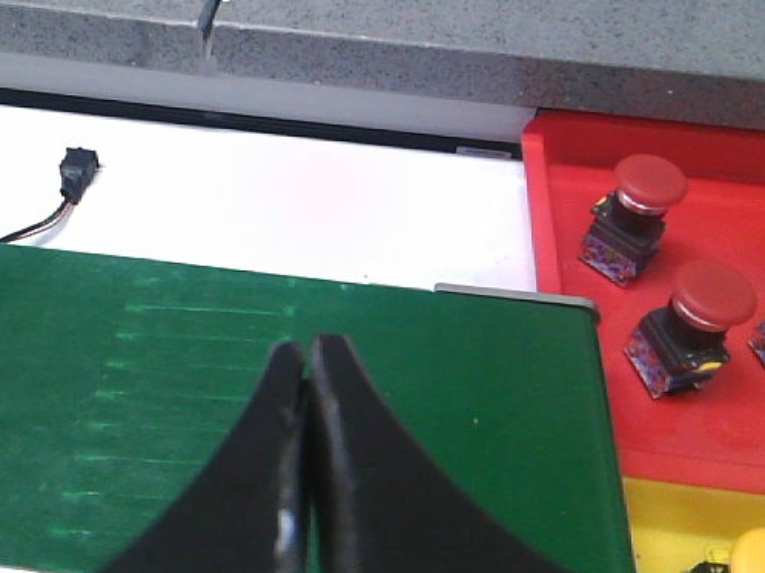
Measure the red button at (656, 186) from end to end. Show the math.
Actual size ≈ 3.5 cm
Opposite edges: (628, 157), (674, 204)
Size in pixels = √((674 − 628)² + (204 − 157)²) = 66 px
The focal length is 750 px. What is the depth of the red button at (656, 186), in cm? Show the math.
Depth = focal length × actual size ÷ size in pixels = 750 × 3.5 ÷ 66 = 39.8 cm
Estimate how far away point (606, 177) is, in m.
0.506
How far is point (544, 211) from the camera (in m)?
0.450
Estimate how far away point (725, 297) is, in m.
0.352
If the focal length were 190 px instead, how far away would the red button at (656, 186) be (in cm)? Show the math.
Depth = focal length × actual size ÷ size in pixels = 190 × 3.5 ÷ 66 = 10.1 cm
